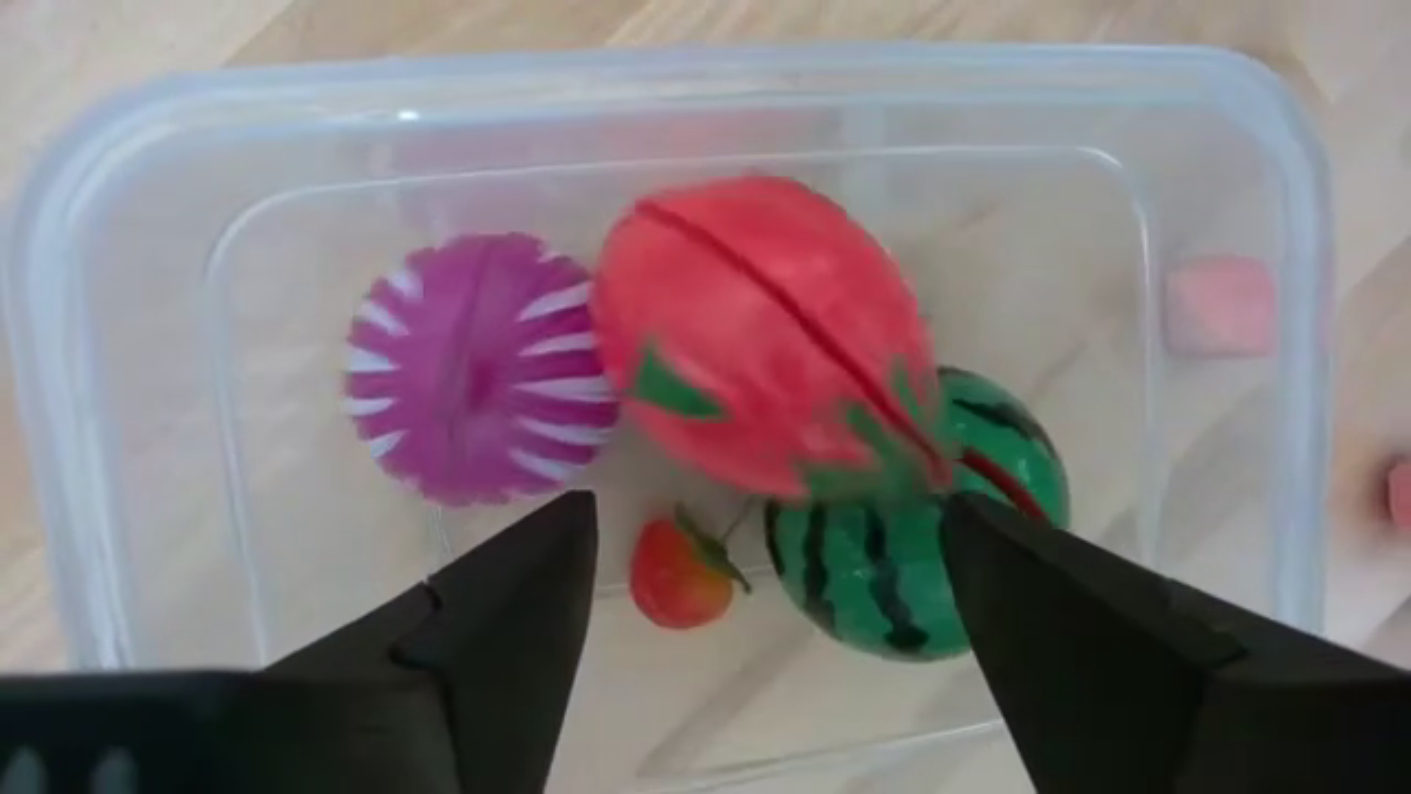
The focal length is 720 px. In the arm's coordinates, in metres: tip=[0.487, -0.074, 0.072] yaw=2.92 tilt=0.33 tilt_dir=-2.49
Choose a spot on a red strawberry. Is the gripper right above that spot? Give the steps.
Red strawberry: at (688, 574)
Where the gripper would land: (742, 495)
Offset right in the image ≈ -0.003 m
Offset up in the image ≈ -0.027 m
Image right, in the arm's axes = (cos(yaw), sin(yaw)) = (cos(2.92), sin(2.92)) = (-0.976, 0.220)
Image up, in the arm's axes = (-sin(yaw), cos(yaw)) = (-0.220, -0.976)
Move = offset right × image right + offset up × image up = -0.003 × (-0.976, 0.220) + (-0.027) × (-0.220, -0.976) = (0.009, 0.026) m
New position = tip + move = (0.487, -0.074) + (0.009, 0.026) = (0.496, -0.048) m
Length of the move = √(0.009² + 0.026²) = 0.028 m
Lined up (within 0.02 m)? 0.028 ≥ 0.02, so no
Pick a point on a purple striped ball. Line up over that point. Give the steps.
Purple striped ball: at (481, 400)
Where the gripper would land: (742, 495)
Offset right in the image ≈ -0.047 m
Offset up in the image ≈ 0.017 m
Image right, in the arm's axes = (cos(yaw), sin(yaw)) = (cos(2.92), sin(2.92)) = (-0.976, 0.220)
Image up, in the arm's axes = (-sin(yaw), cos(yaw)) = (-0.220, -0.976)
Move = offset right × image right + offset up × image up = -0.047 × (-0.976, 0.220) + 0.017 × (-0.220, -0.976) = (0.042, -0.027) m
New position = tip + move = (0.487, -0.074) + (0.042, -0.027) = (0.529, -0.101) m
Length of the move = √(0.042² + (-0.027)²) = 0.050 m
Lined up already (within 0.02 m)? 0.050 ≥ 0.02, so no
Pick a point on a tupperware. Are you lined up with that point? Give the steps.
Tupperware: at (1046, 168)
Where the gripper would land: (742, 495)
Offset right in the image ≈ 0.095 m
Offset up in the image ≈ 0.074 m
Image right, in the arm's axes = (cos(yaw), sin(yaw)) = (cos(2.92), sin(2.92)) = (-0.976, 0.220)
Image up, in the arm's axes = (-sin(yaw), cos(yaw)) = (-0.220, -0.976)
Move = offset right × image right + offset up × image up = 0.095 × (-0.976, 0.220) + 0.074 × (-0.220, -0.976) = (-0.109, -0.051) m
New position = tip + move = (0.487, -0.074) + (-0.109, -0.051) = (0.378, -0.125) m
Length of the move = √((-0.109)² + (-0.051)²) = 0.120 m
Lined up (within 0.02 m)? 0.120 ≥ 0.02, so no
